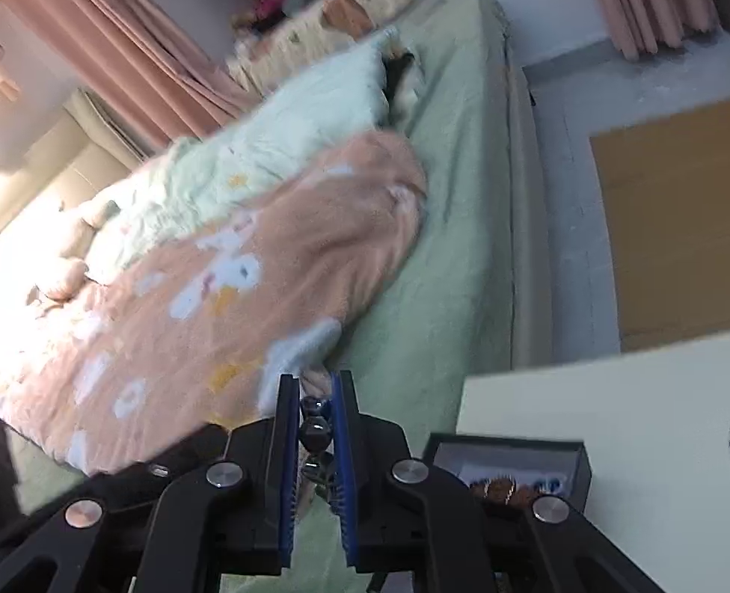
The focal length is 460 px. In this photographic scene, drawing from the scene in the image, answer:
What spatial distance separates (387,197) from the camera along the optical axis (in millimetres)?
603

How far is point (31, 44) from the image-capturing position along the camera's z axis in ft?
5.921

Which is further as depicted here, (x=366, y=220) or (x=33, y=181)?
(x=33, y=181)

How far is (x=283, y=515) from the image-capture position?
74 mm

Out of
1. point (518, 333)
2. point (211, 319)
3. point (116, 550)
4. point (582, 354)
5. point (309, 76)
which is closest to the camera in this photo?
point (116, 550)

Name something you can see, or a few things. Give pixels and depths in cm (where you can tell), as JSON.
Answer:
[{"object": "dark bead bracelet", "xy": [317, 431]}, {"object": "table", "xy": [648, 428], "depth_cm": 26.5}, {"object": "box", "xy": [506, 469], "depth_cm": 28.7}]

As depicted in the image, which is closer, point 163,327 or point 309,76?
point 163,327

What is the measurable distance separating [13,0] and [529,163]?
8.258ft

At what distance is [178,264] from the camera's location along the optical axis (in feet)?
2.870

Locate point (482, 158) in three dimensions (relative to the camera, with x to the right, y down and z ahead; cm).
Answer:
(17.5, -19.9, 64.0)

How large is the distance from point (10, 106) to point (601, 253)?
2641mm

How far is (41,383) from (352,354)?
0.963 meters

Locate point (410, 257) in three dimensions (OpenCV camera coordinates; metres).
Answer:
(0.055, -0.047, 0.557)

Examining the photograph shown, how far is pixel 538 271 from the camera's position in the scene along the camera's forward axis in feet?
2.442

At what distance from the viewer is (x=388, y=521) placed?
7.3cm

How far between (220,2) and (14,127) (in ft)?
4.200

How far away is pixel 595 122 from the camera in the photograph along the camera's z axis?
47.98 inches

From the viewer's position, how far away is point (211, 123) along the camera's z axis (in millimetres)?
1949
